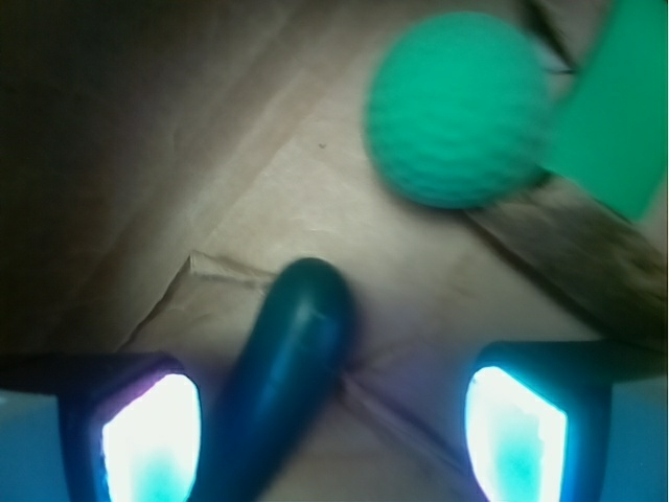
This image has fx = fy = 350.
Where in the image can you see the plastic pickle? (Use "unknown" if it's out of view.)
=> (284, 366)
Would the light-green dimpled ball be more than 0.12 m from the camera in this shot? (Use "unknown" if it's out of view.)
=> Nope.
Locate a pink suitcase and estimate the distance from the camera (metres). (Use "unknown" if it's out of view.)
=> unknown
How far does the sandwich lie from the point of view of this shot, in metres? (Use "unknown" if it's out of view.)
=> unknown
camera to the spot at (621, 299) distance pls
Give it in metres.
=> 0.07 m.
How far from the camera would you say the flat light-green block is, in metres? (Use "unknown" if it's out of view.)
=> 0.07 m.
